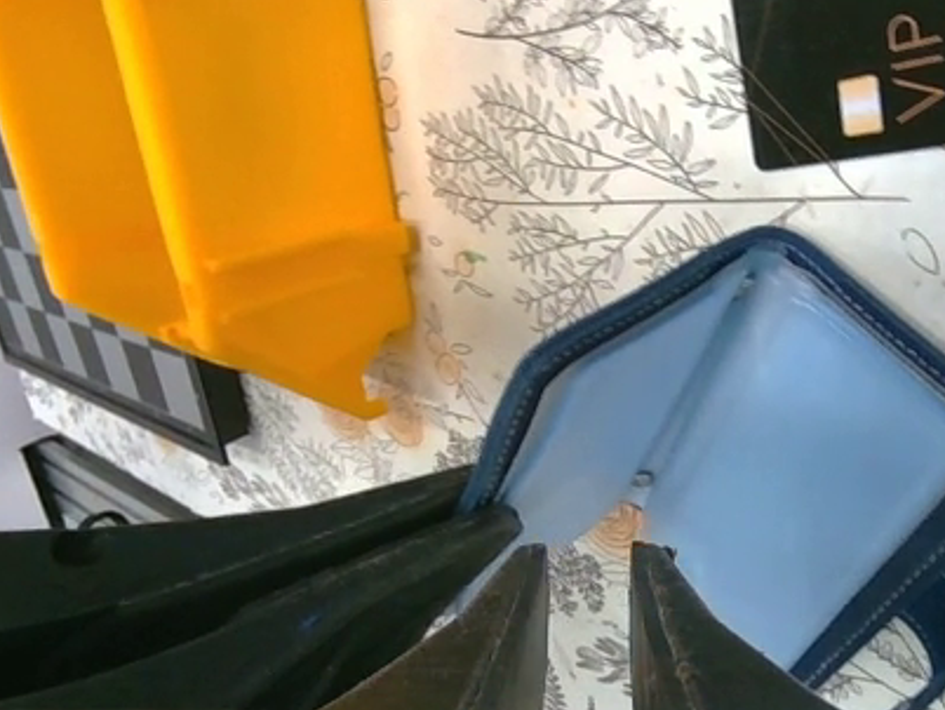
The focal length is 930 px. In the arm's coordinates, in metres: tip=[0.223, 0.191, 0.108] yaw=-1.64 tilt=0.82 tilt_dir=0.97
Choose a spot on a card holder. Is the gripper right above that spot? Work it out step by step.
Card holder: pixel (816, 459)
Going straight down, the gripper lands at: (849, 402)
Offset right in the image: about -0.006 m
Offset up in the image: about -0.016 m
Image right, in the arm's axes = (cos(yaw), sin(yaw)) = (cos(-1.64), sin(-1.64)) = (-0.069, -0.998)
Image up, in the arm's axes = (-sin(yaw), cos(yaw)) = (0.998, -0.069)
Move = offset right * image right + offset up * image up = -0.006 * (-0.069, -0.998) + (-0.016) * (0.998, -0.069) = (-0.016, 0.007) m
Target = tip + move = (0.223, 0.191) + (-0.016, 0.007) = (0.207, 0.198) m
Length of the move = sqrt((-0.016)^2 + 0.007^2) = 0.017 m
Lined up (within 0.02 m)? 0.017 < 0.02, so yes
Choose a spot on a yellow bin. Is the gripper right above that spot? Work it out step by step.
Yellow bin: pixel (163, 22)
Going straight down, the gripper lands at: (849, 402)
Offset right in the image: about -0.164 m
Offset up in the image: about 0.074 m
Image right, in the arm's axes = (cos(yaw), sin(yaw)) = (cos(-1.64), sin(-1.64)) = (-0.069, -0.998)
Image up, in the arm's axes = (-sin(yaw), cos(yaw)) = (0.998, -0.069)
Move = offset right * image right + offset up * image up = -0.164 * (-0.069, -0.998) + 0.074 * (0.998, -0.069) = (0.085, 0.159) m
Target = tip + move = (0.223, 0.191) + (0.085, 0.159) = (0.308, 0.350) m
Length of the move = sqrt(0.085^2 + 0.159^2) = 0.180 m
Lined up (within 0.02 m)? 0.180 >= 0.02, so no
